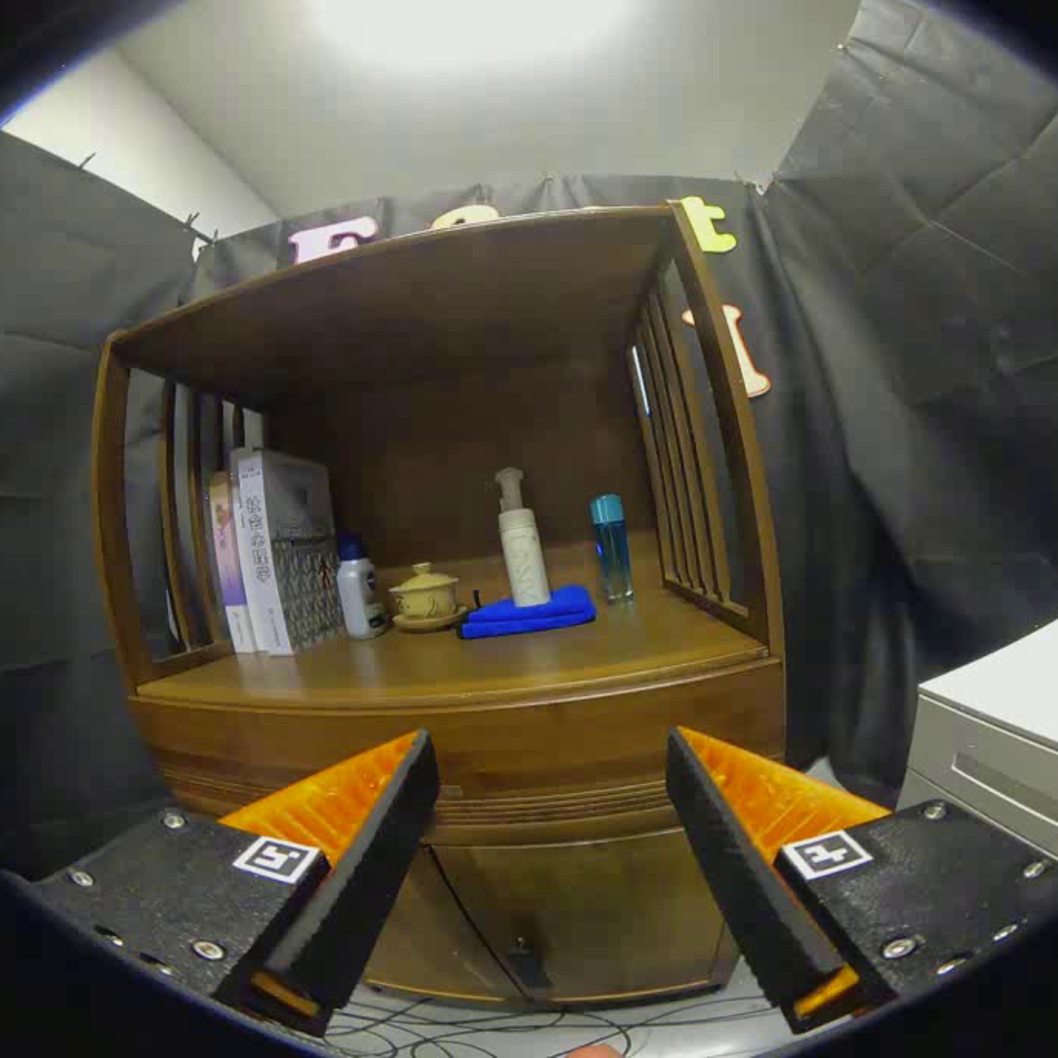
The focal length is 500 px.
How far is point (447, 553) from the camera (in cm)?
68.6
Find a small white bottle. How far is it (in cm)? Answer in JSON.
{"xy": [516, 521], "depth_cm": 60.0}
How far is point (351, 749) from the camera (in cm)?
30.8
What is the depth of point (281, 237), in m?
1.269
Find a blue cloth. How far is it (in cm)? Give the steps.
Position in the image: (496, 621)
Endpoints: (460, 630), (592, 600)
Size in the image = sqrt((592 - 460)**2 + (630 - 600)**2) = 135 px
Physical size ~ 13.9 cm
Depth = focal length * physical size / size in the image = 500 * 13.9 / 135 = 51.5 cm
